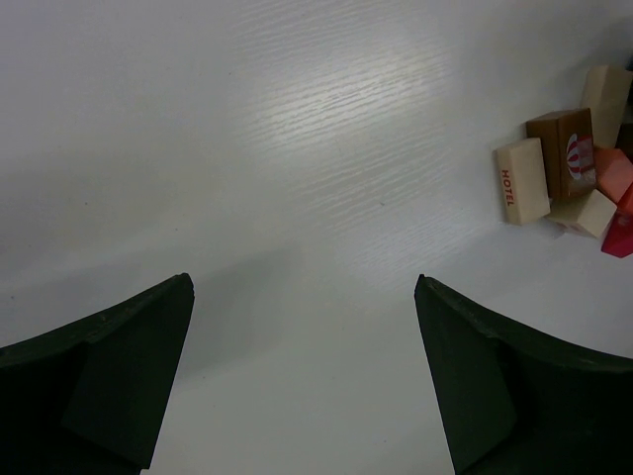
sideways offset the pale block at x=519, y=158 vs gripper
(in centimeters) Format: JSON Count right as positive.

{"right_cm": 15.2}

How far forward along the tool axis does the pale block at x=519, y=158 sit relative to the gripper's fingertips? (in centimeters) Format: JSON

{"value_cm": 13.9}

